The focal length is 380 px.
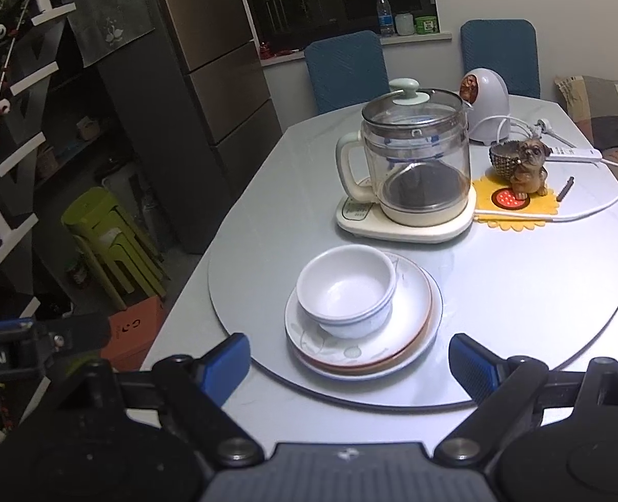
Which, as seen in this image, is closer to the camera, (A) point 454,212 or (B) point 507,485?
(B) point 507,485

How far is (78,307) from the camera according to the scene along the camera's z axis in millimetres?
1983

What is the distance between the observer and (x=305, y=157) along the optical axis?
98.4cm

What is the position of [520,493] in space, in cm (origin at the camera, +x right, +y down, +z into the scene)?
(2.9, 3.5, 4.0)

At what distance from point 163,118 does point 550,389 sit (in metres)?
1.801

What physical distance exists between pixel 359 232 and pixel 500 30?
1438mm

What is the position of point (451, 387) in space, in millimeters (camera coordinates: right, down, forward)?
(160, 158, 394)

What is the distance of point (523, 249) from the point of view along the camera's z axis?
51.2 centimetres

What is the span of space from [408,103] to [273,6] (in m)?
1.686

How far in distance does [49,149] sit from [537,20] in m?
2.682

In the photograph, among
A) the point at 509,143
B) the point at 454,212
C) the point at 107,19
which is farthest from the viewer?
the point at 107,19

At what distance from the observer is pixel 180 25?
4.230 ft

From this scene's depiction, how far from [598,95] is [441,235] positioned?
4.883 feet

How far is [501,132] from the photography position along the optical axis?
0.733 m

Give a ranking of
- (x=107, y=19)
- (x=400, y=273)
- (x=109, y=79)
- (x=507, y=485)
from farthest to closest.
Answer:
(x=109, y=79) > (x=107, y=19) > (x=400, y=273) > (x=507, y=485)

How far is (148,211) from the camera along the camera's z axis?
2.092m

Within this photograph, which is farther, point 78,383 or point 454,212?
point 454,212

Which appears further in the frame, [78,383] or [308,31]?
[308,31]

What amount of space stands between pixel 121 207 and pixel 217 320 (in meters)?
1.387

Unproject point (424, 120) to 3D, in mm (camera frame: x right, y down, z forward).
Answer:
(148, -172, 461)

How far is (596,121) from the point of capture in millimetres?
1263

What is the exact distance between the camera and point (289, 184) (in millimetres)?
883

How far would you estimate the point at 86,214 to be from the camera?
5.048 feet
